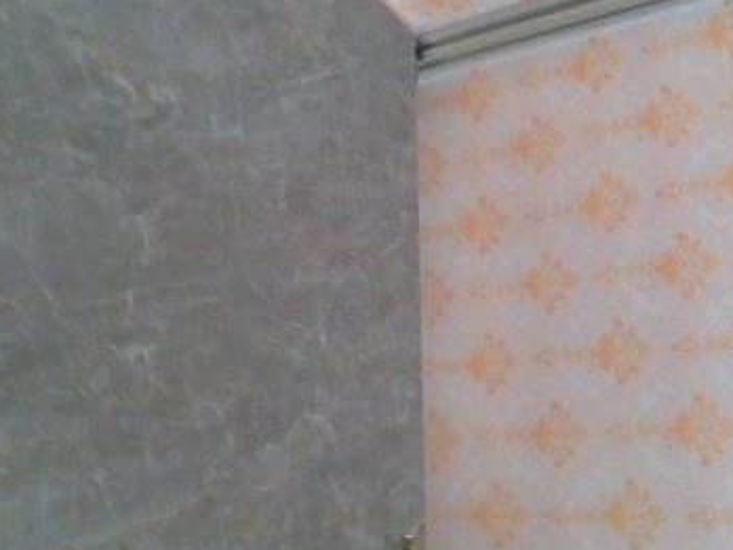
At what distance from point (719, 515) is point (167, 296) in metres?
0.491

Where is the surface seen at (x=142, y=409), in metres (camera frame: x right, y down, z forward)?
(-0.121, 0.073, 0.440)

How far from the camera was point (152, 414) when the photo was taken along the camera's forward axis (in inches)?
17.56

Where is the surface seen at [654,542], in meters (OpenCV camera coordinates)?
(0.243, 0.227, 0.699)

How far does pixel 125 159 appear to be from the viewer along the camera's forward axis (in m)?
0.455

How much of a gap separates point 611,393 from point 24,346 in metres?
0.532

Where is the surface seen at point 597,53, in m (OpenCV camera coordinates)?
(0.225, -0.216, 0.822)

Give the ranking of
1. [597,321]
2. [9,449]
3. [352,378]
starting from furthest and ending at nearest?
[597,321], [352,378], [9,449]

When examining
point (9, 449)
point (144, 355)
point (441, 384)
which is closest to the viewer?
point (9, 449)

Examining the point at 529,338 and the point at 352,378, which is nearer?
the point at 352,378

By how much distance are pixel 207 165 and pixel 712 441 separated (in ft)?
1.561

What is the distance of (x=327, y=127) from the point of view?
2.156 ft

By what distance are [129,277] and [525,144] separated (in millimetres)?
506

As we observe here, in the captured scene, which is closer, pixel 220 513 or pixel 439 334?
pixel 220 513

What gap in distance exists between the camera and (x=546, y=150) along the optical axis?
827 mm

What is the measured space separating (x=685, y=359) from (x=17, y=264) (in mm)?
559

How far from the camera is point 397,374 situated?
0.704 meters

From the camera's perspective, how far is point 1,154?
15.08 inches

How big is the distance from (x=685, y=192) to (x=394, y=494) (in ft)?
1.222

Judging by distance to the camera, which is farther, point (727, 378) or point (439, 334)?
point (439, 334)

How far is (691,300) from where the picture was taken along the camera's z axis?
2.392 feet

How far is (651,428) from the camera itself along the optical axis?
72.1cm

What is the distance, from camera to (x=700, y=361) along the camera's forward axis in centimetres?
71.4
